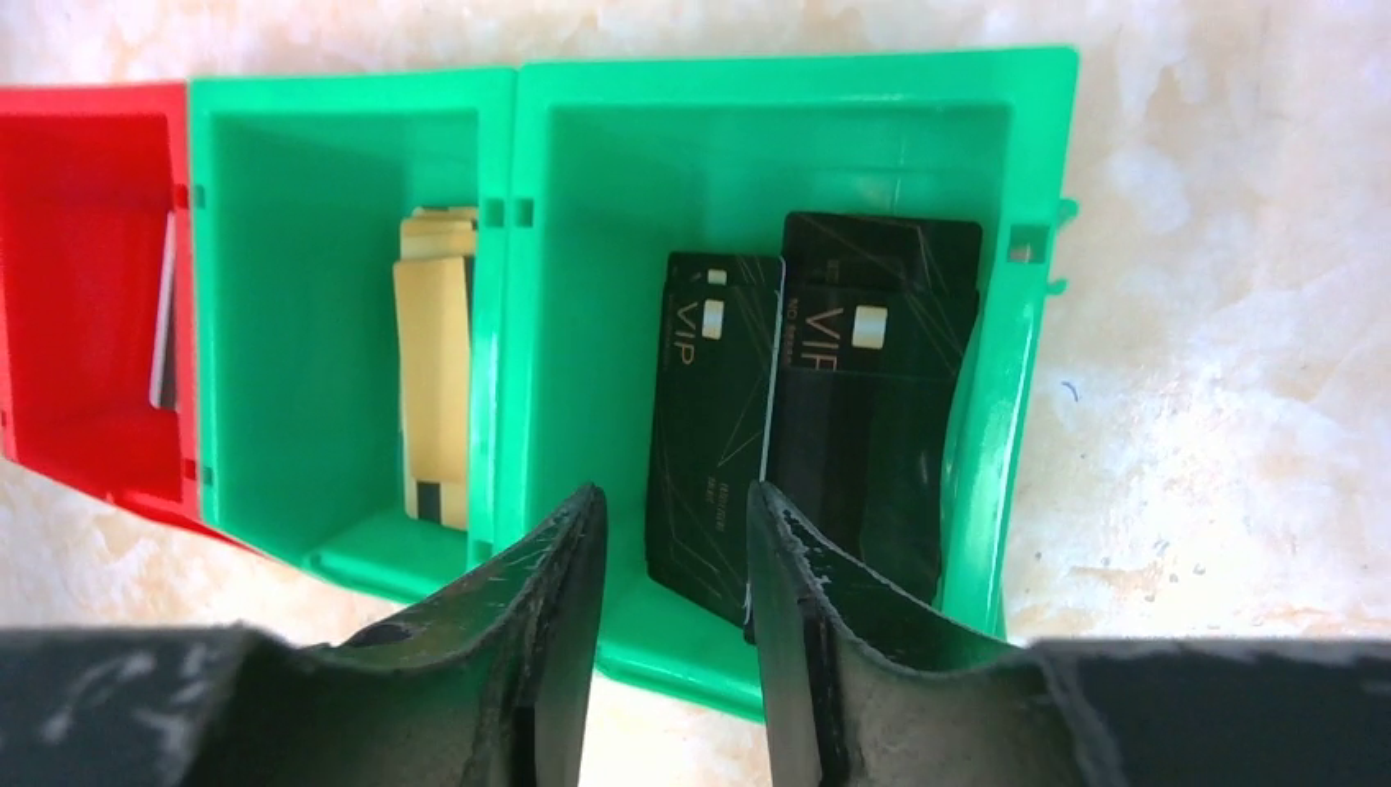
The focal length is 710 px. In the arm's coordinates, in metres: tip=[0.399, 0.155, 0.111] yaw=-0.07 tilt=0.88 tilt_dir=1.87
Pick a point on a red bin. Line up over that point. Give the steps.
Red bin: at (91, 197)
Where the gripper would land: (765, 457)
Offset right in the image ≈ -0.278 m
Offset up in the image ≈ 0.091 m
Image right, in the arm's axes = (cos(yaw), sin(yaw)) = (cos(-0.07), sin(-0.07)) = (0.998, -0.070)
Image up, in the arm's axes = (-sin(yaw), cos(yaw)) = (0.070, 0.998)
Move = offset right × image right + offset up × image up = -0.278 × (0.998, -0.070) + 0.091 × (0.070, 0.998) = (-0.271, 0.110) m
Target = tip + move = (0.399, 0.155) + (-0.271, 0.110) = (0.128, 0.265) m
Distance to move = √((-0.271)² + 0.110²) = 0.292 m
Lined up before moving (within 0.02 m)? 0.292 ≥ 0.02, so no
